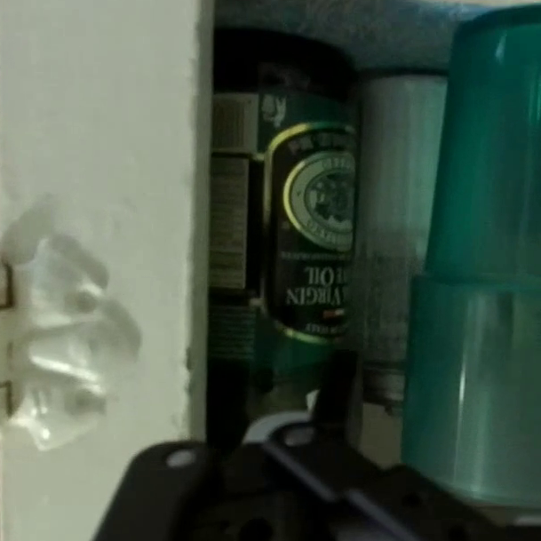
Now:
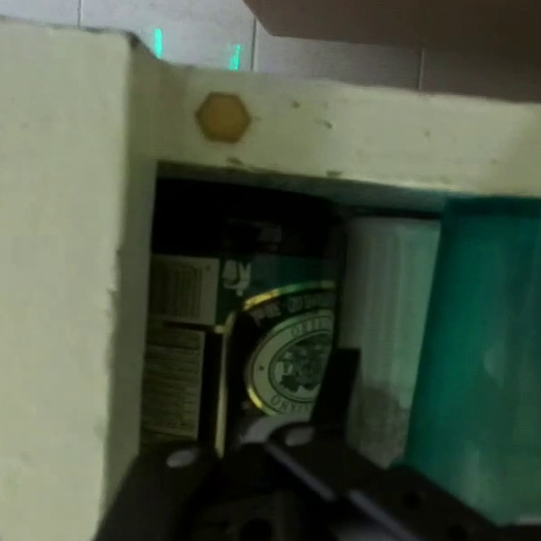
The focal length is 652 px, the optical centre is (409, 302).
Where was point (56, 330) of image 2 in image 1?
[148, 95]
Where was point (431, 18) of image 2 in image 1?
out of view
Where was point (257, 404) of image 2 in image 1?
[295, 225]
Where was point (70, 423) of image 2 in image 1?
[163, 173]
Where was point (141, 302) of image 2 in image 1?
[209, 91]
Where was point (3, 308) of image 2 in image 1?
[105, 77]
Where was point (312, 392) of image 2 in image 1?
[341, 224]
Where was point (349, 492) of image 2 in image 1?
on the gripper
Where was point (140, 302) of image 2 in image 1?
[208, 91]
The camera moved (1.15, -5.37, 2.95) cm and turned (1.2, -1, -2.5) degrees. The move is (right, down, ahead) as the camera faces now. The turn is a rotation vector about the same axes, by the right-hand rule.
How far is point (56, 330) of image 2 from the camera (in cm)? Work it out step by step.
In image 1: (148, 95)
Lens distortion: small
With the camera's turn undone = (148, 95) rotated by (-1.2, 1, 2.5) degrees = (172, 100)
Disparity in y = 100 - 330 = -230 px
Pixels from centre = 100 - 302 = -202 px
Depth = (focal length * move down - pixels from centre * move ahead) / disparity = (652 * (-5.37) - (-202) * 2.95) / (-230) = (-3501.24 - (-595.9)) / (-230) = -2905.34 / (-230) = 12.6 cm
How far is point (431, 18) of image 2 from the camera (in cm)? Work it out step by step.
In image 1: out of view, so can't triangulate
Estimated depth ≈ 32.6 cm
